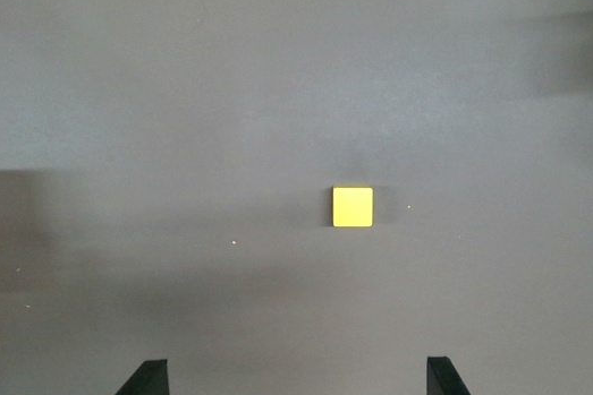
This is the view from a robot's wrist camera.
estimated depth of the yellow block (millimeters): 569
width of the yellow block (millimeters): 50
